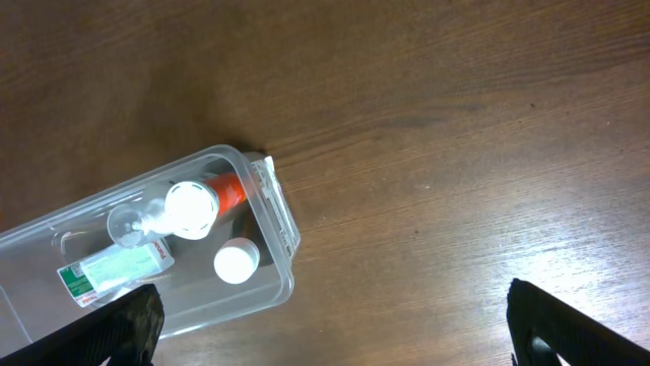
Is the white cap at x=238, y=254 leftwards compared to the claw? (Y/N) Y
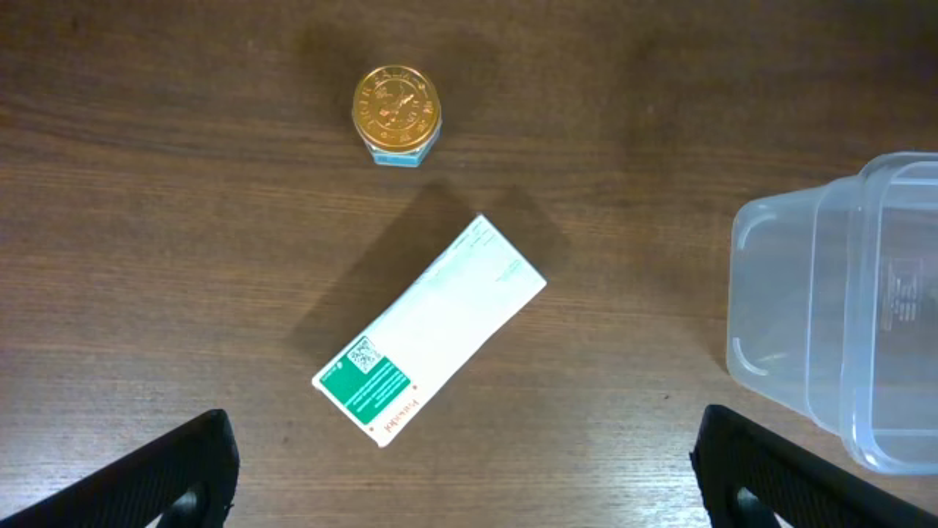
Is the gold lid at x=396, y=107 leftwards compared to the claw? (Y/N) Y
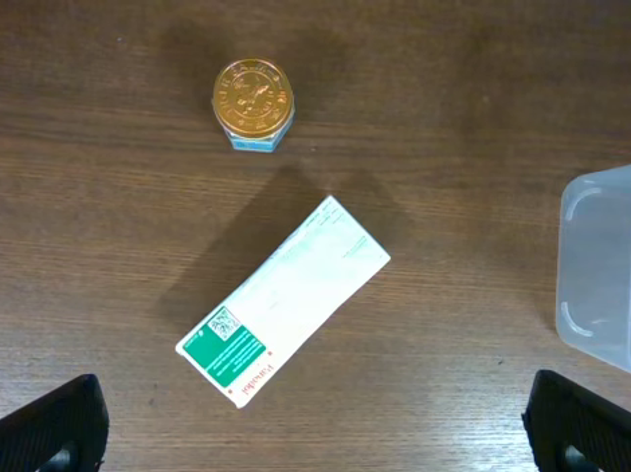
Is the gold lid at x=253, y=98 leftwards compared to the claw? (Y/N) Y
